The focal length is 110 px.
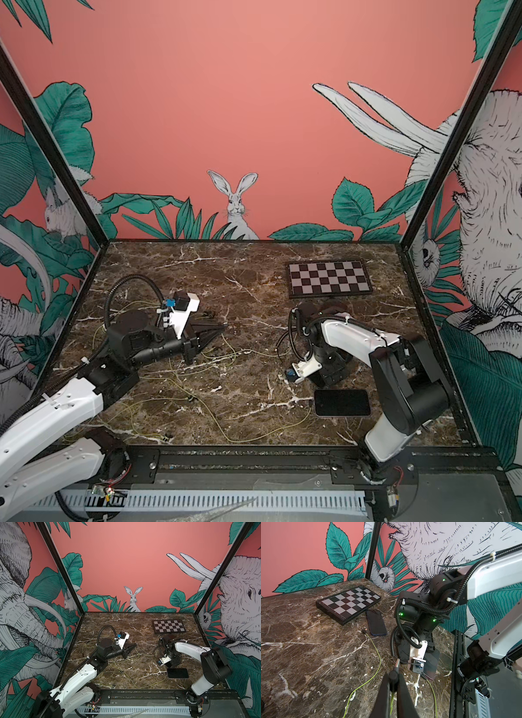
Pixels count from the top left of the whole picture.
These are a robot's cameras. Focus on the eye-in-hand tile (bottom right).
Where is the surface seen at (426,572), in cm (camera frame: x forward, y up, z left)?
(65.5, 26.9, -21.3)

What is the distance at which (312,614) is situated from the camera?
1.380 feet

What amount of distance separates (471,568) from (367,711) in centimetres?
37.4

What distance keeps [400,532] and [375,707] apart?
797 millimetres

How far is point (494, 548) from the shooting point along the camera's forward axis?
0.469m

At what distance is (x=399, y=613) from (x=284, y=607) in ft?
1.399

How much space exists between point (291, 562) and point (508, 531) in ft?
2.931

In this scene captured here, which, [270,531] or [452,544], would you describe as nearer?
[270,531]

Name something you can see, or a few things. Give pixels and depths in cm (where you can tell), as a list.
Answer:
- loose plug (365, 630): 44.0 cm
- blue-edged phone (376, 622): 50.0 cm
- yellow-green earphone cord (379, 665)

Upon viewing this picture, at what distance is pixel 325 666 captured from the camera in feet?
1.021

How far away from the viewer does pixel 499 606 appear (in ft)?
1.791

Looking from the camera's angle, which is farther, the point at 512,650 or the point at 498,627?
the point at 512,650

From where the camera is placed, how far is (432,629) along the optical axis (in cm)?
29.9

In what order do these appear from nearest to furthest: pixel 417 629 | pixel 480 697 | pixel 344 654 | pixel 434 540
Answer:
pixel 417 629
pixel 344 654
pixel 480 697
pixel 434 540

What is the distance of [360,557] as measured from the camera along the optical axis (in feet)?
2.410

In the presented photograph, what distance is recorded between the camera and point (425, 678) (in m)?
0.381

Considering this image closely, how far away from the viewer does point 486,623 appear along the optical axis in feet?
1.977

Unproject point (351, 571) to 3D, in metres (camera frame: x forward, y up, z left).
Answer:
(0.736, 0.310, 0.265)
